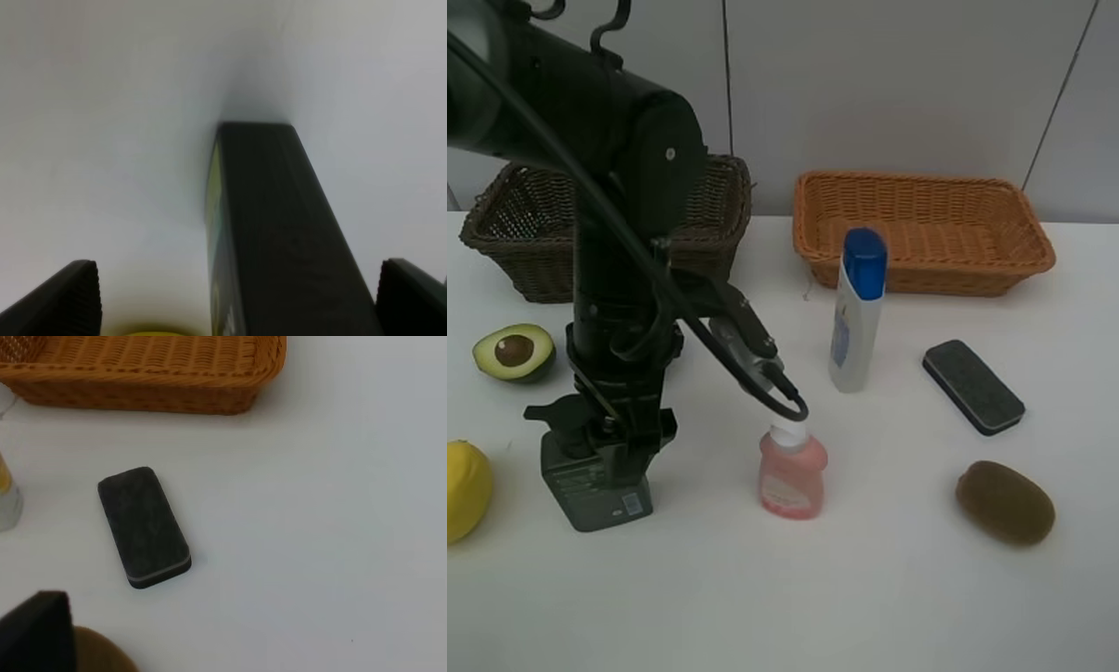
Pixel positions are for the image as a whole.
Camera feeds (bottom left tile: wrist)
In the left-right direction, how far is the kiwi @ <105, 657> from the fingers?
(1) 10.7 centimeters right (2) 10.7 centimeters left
(2)
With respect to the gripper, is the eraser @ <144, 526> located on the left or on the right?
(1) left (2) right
(1)
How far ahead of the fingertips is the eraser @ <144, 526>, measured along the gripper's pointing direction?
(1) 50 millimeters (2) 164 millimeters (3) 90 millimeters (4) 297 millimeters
(4)
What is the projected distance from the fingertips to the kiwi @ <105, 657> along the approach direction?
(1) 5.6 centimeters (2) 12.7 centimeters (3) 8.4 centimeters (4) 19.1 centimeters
(4)
